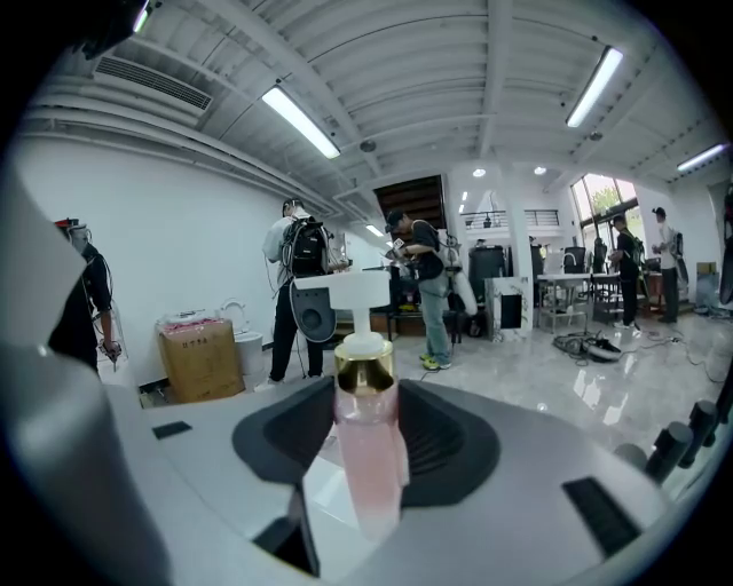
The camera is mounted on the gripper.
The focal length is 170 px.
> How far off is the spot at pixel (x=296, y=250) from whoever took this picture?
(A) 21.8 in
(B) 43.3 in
B
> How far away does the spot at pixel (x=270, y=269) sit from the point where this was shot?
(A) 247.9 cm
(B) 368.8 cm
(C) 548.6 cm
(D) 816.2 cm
A
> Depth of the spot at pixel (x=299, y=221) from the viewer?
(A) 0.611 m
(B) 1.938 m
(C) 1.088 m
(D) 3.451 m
C
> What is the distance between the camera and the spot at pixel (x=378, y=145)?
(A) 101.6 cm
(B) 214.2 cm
B
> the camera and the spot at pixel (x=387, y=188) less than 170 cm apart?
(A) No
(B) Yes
A
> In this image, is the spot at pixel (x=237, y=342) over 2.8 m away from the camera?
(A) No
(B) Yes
A
